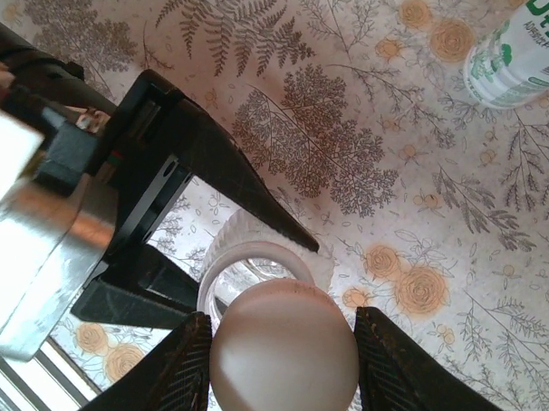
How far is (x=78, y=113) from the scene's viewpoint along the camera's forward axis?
8.4cm

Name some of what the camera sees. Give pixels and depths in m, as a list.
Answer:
- white cap (284,351): 0.086 m

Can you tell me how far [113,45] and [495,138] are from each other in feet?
1.144

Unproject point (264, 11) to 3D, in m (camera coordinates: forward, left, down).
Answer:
(0.315, 0.009, -0.174)

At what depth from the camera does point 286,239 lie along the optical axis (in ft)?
0.518

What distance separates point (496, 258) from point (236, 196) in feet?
0.857

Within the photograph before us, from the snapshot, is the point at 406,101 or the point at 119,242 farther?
the point at 406,101

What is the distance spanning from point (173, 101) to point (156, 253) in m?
0.090

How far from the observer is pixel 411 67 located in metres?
0.308

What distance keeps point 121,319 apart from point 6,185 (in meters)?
0.087

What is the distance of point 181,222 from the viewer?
0.311 m

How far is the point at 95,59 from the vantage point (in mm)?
320

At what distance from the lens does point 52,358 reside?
12.17 inches

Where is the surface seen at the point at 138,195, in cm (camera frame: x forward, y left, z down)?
(13.7, 5.3, -0.4)

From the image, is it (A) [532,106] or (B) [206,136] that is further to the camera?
(A) [532,106]

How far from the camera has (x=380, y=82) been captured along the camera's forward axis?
0.309 m

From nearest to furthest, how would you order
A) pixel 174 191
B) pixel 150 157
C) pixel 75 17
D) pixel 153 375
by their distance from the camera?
pixel 153 375 < pixel 150 157 < pixel 174 191 < pixel 75 17

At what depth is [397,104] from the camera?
0.307 meters
